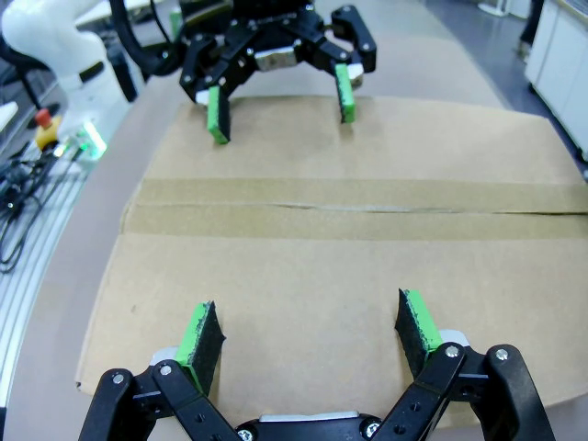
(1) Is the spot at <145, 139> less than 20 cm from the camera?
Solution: no
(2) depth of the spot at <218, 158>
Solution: 22.5 cm
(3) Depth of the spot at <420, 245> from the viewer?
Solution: 17.2 cm
